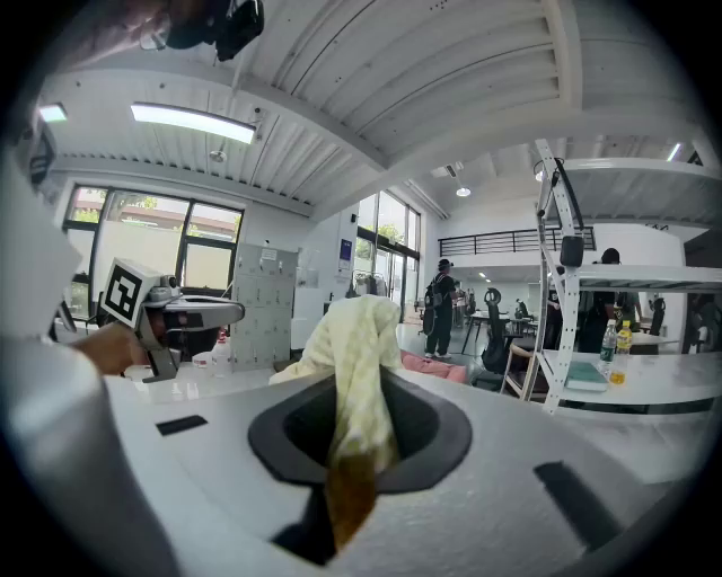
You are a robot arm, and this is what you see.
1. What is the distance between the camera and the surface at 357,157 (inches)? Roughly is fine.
About 61 inches from the camera.
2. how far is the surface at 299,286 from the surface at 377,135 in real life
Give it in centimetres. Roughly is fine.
Looks like 235 centimetres.
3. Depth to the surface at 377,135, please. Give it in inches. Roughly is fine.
The surface at 377,135 sits about 56 inches away.
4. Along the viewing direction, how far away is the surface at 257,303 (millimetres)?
It's 2270 millimetres away.
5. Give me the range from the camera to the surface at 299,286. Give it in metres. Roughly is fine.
Estimated at 2.71 metres.
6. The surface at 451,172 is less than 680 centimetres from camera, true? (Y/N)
Y.
